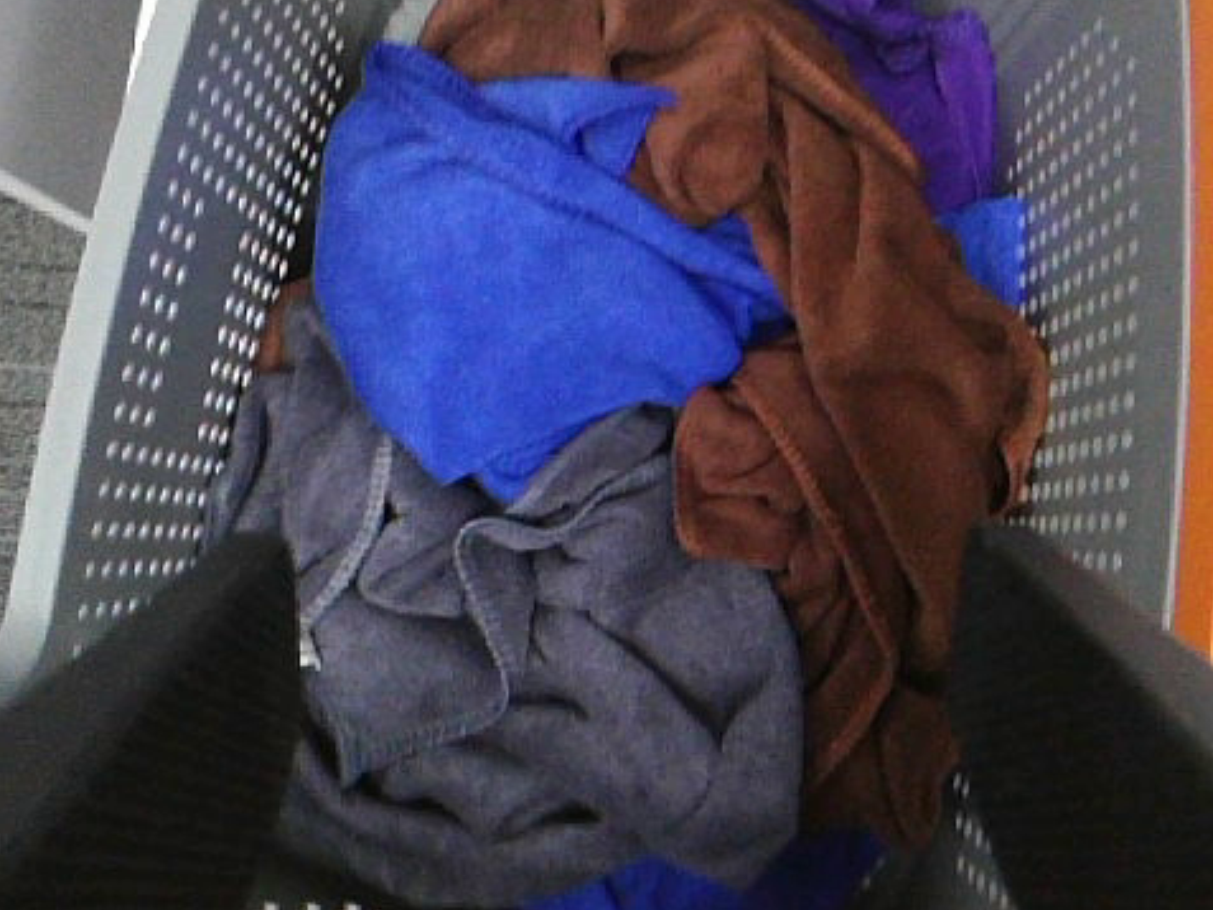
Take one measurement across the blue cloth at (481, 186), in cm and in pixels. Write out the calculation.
Real size ≈ 13.6 cm
Edge pixels: (405, 47), (607, 412)
Apparent size = sqrt((607 - 405)^2 + (412 - 47)^2) = 417 px
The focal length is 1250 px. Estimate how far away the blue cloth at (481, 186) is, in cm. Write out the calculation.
Depth = focal length * real size / apparent size = 1250 * 13.6 / 417 = 40.8 cm
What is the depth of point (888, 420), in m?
0.375
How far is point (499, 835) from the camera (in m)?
0.368
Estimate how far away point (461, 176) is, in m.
0.402
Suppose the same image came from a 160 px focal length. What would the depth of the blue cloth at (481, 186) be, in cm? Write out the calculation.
Depth = focal length * real size / apparent size = 160 * 13.6 / 417 = 5.2 cm
